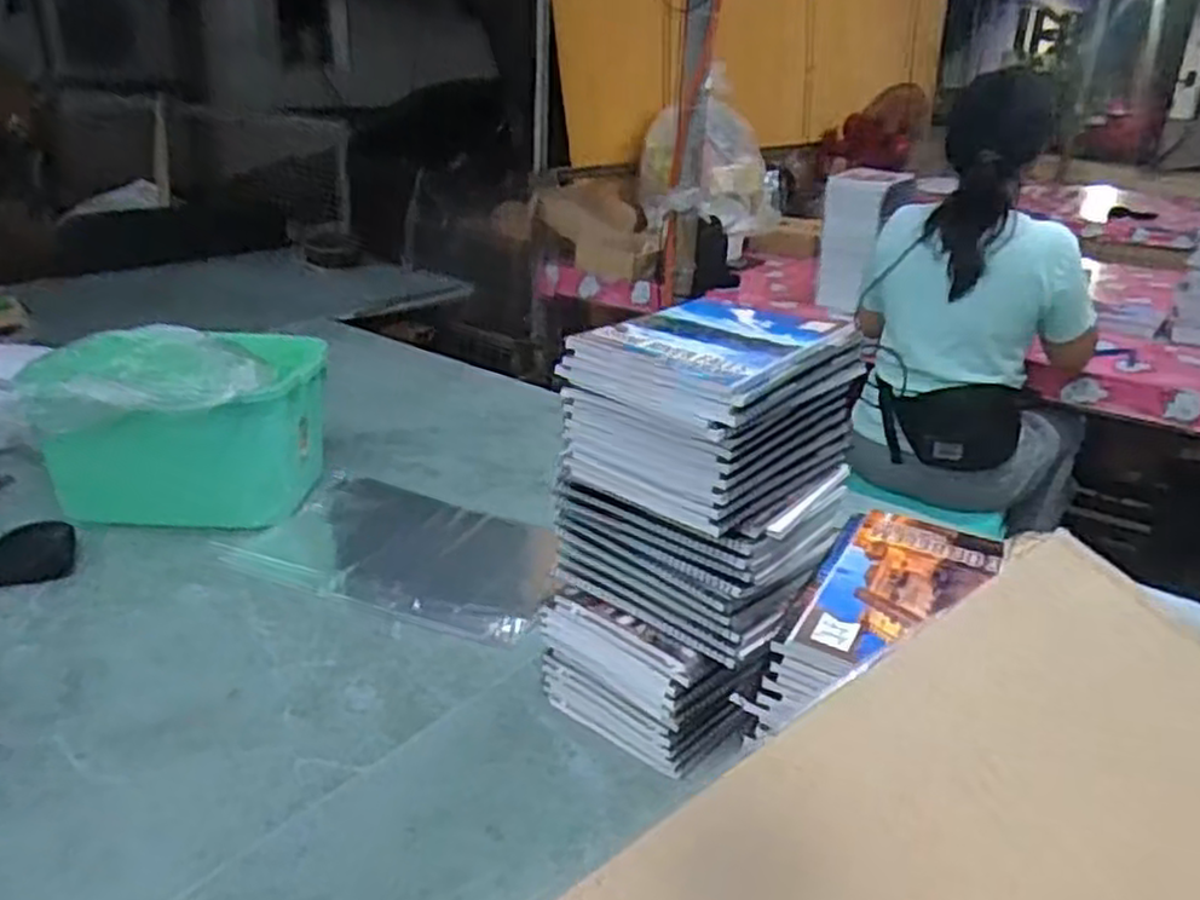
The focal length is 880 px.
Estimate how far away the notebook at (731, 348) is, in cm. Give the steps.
Edge pixels: (566, 349), (860, 338)
Real size ≈ 23.4 cm
Size in pixels = √((860 − 566)² + (349 − 338)²) = 294 px
Depth = focal length × real size ÷ size in pixels = 880 × 23.4 ÷ 294 = 70.0 cm
